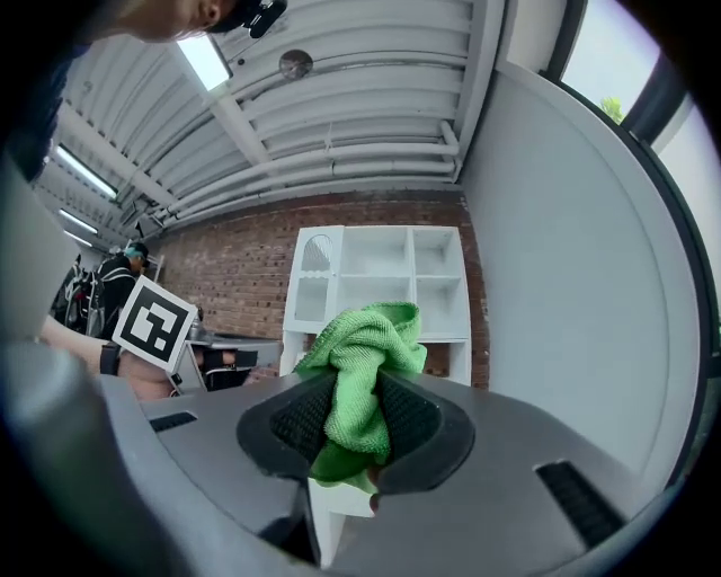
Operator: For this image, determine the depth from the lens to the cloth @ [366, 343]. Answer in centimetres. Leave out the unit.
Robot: 9.8
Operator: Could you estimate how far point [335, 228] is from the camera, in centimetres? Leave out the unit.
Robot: 102.1
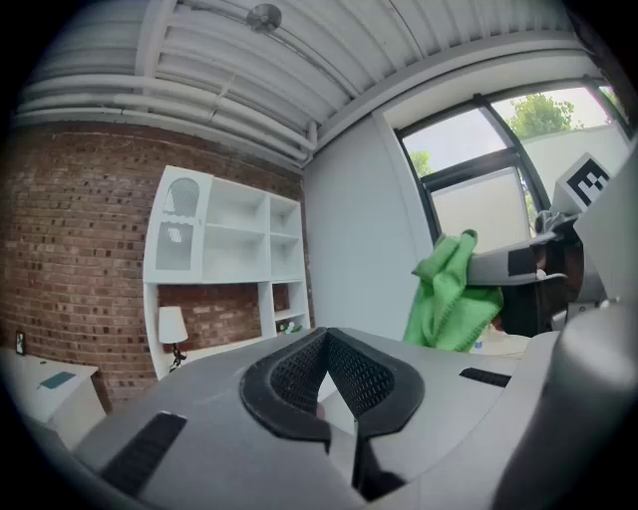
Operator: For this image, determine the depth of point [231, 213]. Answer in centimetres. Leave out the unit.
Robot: 105.5
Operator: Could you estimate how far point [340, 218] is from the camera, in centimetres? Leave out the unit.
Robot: 136.7
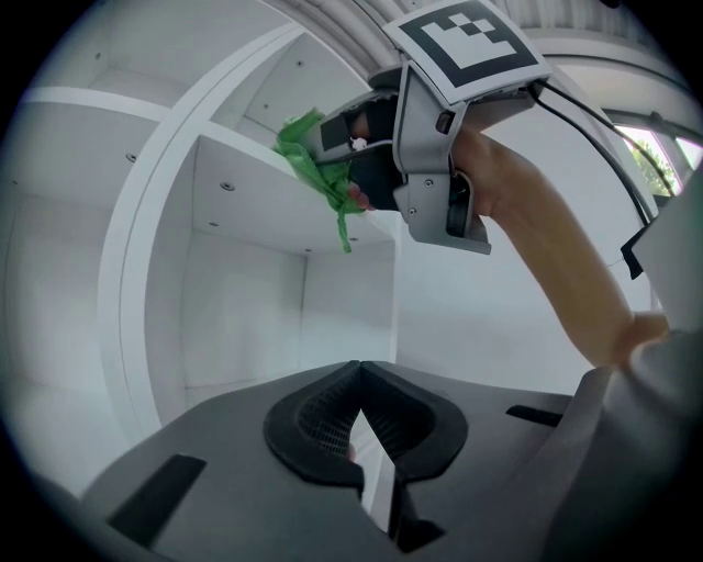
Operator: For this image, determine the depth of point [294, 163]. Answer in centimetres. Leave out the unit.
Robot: 12.4
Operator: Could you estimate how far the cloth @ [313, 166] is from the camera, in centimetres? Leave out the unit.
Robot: 13.0
